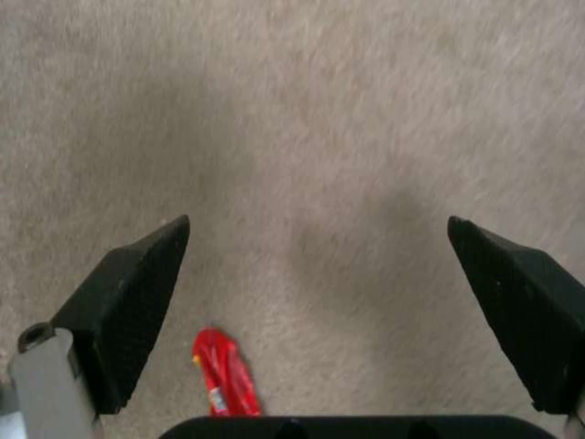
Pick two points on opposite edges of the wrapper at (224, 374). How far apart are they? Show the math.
Actual size: about 3.1 cm
Endpoints: (205, 381), (247, 367)
Size in pixels = sqrt((247 - 205)^2 + (381 - 367)^2) = 44 px
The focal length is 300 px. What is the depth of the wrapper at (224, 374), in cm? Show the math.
Depth = focal length * actual size / size in pixels = 300 * 3.1 / 44 = 21.1 cm
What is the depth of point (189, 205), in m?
0.245
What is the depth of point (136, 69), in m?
0.258
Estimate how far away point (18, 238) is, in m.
0.236
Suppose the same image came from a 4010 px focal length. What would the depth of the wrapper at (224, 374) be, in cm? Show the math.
Depth = focal length * actual size / size in pixels = 4010 * 3.1 / 44 = 282.5 cm
